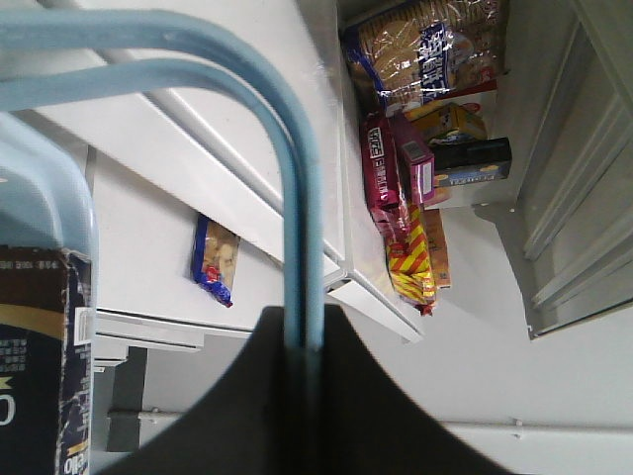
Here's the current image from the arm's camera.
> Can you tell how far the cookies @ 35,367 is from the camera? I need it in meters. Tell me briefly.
0.204 m from the camera.
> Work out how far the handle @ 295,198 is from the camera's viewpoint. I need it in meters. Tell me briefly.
0.104 m from the camera.
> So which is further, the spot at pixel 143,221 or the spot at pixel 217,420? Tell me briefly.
The spot at pixel 143,221 is more distant.
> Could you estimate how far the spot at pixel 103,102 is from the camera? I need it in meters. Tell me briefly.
0.176 m, roughly.
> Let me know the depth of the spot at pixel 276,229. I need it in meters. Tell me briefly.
Close to 0.313 m.
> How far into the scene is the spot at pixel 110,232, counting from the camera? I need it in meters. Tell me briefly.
Estimated at 0.602 m.
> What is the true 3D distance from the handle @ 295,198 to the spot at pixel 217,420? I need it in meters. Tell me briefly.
They're about 0.047 m apart.
